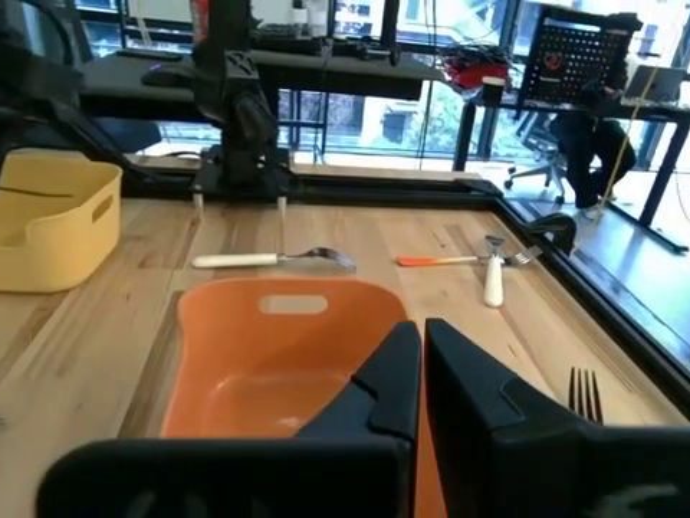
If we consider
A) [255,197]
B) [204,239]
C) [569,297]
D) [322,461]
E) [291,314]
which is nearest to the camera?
[322,461]

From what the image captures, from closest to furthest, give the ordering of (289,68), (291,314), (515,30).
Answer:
(291,314) < (289,68) < (515,30)

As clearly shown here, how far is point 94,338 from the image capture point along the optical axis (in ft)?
1.245

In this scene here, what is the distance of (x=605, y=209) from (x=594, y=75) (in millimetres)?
1424

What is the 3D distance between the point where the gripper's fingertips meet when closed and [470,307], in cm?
36.5

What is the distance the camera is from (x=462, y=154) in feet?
9.214

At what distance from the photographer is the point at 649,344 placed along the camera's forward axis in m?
0.393

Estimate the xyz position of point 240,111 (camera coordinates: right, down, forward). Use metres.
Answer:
(-0.125, -0.178, 0.575)

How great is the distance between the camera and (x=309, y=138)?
3601 mm

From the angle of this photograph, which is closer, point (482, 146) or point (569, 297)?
point (569, 297)

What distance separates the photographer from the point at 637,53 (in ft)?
7.382

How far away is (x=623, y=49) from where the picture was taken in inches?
83.20

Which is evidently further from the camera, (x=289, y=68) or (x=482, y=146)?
(x=482, y=146)

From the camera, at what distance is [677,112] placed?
237.8 centimetres

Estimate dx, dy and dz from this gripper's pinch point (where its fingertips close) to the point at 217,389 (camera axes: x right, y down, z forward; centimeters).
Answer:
(-10.5, 7.1, 21.8)

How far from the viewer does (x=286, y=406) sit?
0.324 meters

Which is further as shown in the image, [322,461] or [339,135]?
[339,135]

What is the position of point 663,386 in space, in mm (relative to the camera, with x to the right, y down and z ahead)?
(262, 105, 364)

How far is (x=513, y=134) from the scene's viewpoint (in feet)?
11.544

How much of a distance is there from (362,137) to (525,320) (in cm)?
324.4

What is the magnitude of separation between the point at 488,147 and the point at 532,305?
336.8 cm

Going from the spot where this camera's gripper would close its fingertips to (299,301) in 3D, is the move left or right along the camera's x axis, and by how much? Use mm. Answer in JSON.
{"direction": "left", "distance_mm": 49}

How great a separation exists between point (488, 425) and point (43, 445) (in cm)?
31.9

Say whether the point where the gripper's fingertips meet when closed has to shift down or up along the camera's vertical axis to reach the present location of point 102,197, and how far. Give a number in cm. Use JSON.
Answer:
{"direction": "up", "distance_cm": 7.4}

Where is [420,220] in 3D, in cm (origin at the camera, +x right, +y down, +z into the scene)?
(10.5, -5.2, 63.8)

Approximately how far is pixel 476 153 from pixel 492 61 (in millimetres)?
1270

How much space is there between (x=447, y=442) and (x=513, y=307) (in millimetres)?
412
